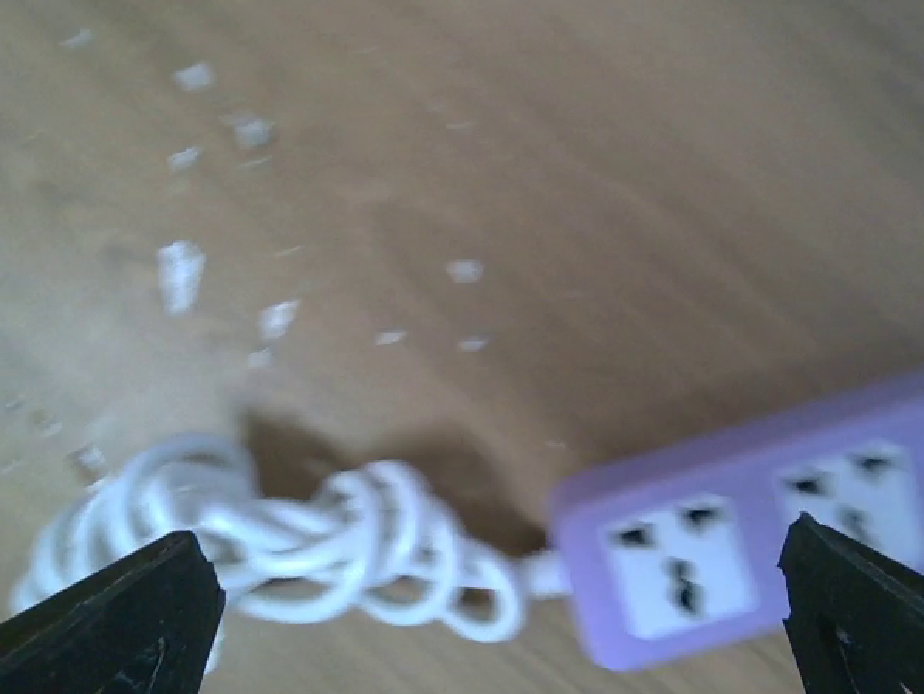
Input: how far ahead of the gripper tips is the lilac plastic socket block located at 669,536 along its axis
Output: I'd say 54 millimetres.
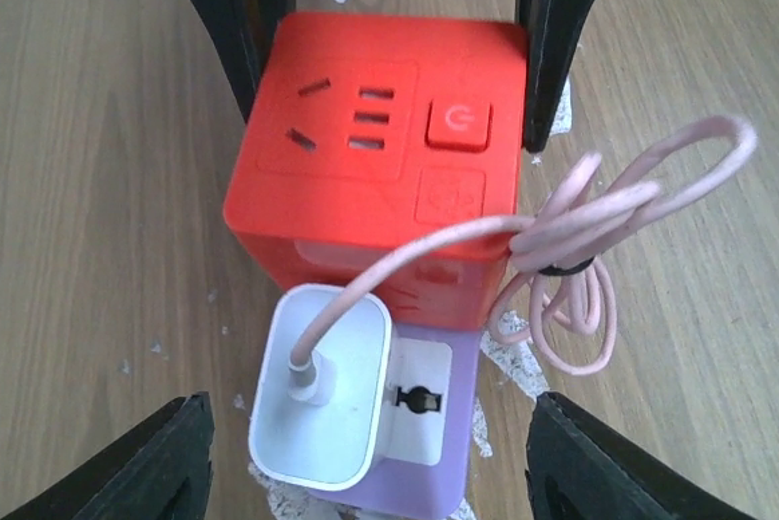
Input: how far ahead of the gripper tips is the white plastic charger plug located at 313,442 along its axis
Output: I'd say 9 millimetres.
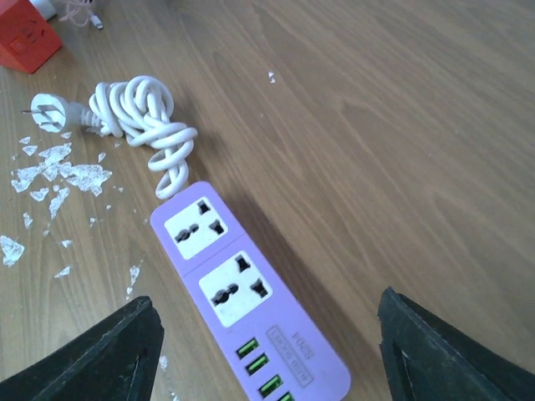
Input: how far ahead of the gripper tips is the lilac plastic socket block located at 247,308 along its axis
Output: I'd say 67 millimetres.
